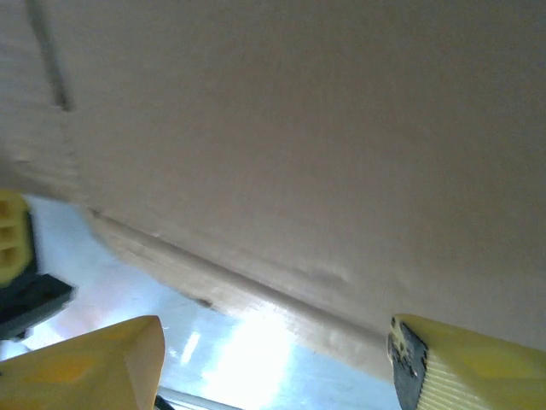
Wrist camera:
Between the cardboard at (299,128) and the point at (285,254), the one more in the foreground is the cardboard at (299,128).
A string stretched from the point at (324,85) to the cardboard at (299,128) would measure 0.7 in.
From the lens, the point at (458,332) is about 3.0 in away.
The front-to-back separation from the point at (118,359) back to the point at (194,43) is 1.6 in.
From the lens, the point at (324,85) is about 4.0 in away.
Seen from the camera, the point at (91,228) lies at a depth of 8.8 in.
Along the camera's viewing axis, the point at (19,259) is 6.7 in out.
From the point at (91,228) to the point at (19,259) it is 2.2 in.
